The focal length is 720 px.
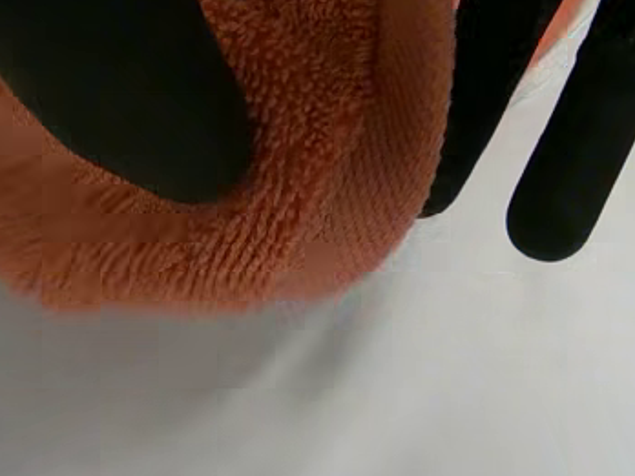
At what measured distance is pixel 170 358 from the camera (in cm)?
19.3

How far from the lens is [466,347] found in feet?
0.84

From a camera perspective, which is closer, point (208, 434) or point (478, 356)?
point (208, 434)

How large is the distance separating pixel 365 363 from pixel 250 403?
4.5cm

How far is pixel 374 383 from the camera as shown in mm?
228

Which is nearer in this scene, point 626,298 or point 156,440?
point 156,440

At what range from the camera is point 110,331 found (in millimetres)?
186

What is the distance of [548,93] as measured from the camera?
36.4 centimetres

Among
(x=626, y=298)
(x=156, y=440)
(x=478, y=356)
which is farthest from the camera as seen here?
(x=626, y=298)

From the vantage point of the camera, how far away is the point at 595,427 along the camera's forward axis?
0.28 metres

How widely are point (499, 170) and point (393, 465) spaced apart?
14.7 centimetres

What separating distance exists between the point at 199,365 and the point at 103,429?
31 millimetres

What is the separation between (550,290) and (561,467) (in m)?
0.07

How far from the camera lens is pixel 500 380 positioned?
0.26 m

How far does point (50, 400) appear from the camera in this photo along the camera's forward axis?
0.17 m

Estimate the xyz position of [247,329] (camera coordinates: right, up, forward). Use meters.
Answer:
(-0.020, -0.026, 0.209)

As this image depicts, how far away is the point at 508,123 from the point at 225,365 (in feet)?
0.64

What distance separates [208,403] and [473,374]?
0.10 m

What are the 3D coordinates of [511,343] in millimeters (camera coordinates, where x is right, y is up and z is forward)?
(74, -40, 273)

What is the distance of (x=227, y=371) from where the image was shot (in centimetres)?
20.0

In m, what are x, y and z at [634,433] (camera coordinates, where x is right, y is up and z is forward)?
(0.131, -0.081, 0.295)

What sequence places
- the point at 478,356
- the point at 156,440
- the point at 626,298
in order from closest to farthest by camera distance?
the point at 156,440, the point at 478,356, the point at 626,298
